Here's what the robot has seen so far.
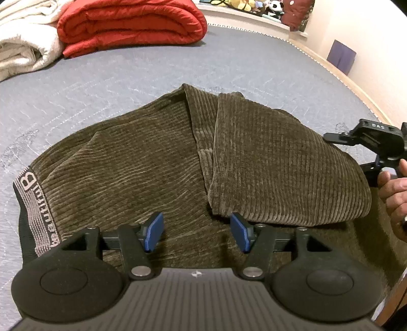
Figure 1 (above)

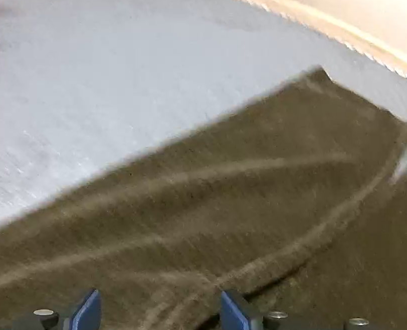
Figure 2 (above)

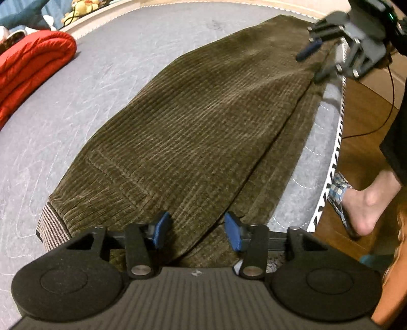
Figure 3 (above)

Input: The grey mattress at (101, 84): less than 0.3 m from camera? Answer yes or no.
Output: no
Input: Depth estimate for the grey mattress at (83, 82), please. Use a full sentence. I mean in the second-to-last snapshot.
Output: The camera's distance to the grey mattress at (83, 82) comes out to 0.579 m.
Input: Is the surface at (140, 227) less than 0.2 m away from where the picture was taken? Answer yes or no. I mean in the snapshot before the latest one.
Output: no
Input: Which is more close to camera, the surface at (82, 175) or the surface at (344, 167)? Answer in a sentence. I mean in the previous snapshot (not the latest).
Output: Of the surface at (82, 175) and the surface at (344, 167), the lower depth value goes to the surface at (82, 175).
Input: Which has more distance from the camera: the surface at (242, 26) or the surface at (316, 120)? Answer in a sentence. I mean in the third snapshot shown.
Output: Between the surface at (316, 120) and the surface at (242, 26), the greater distance from the camera belongs to the surface at (242, 26).
